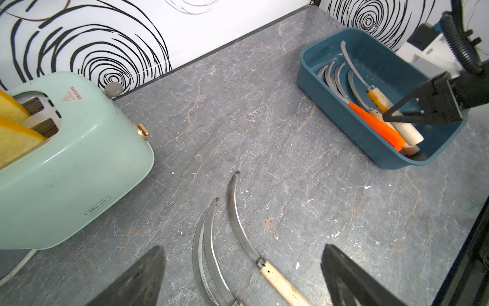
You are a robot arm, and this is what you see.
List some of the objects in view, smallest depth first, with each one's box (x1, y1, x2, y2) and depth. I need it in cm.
light green toaster: [0, 72, 154, 249], 22.2 cm
sickle with wooden handle: [228, 171, 312, 306], 27.4 cm
sickle with wooden handle: [203, 197, 244, 306], 28.1 cm
sickle with wooden handle: [192, 208, 219, 306], 28.7 cm
sickle with wooden handle: [348, 70, 420, 156], 38.2 cm
blue plastic bin: [297, 28, 467, 169], 47.8 cm

